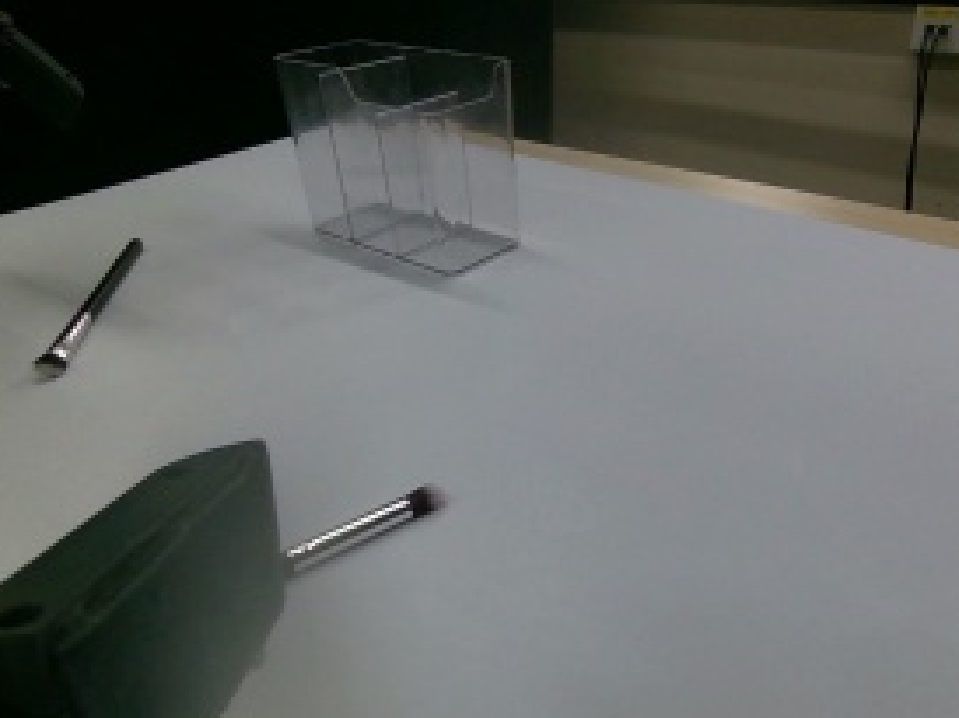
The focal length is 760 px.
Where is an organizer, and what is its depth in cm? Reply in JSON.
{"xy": [400, 110], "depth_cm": 36.6}
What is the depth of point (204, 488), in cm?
7.5
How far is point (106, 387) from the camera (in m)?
0.324
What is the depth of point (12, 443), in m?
0.293
